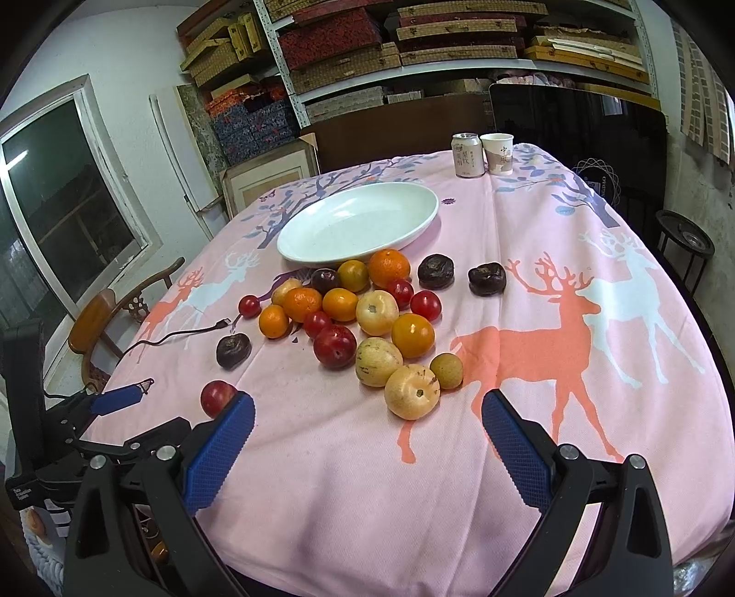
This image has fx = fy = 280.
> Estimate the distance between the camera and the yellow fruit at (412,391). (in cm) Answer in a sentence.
In camera coordinates, the yellow fruit at (412,391) has a depth of 19.3 centimeters.
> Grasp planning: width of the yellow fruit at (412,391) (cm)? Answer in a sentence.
The yellow fruit at (412,391) has a width of 4.2 centimeters.
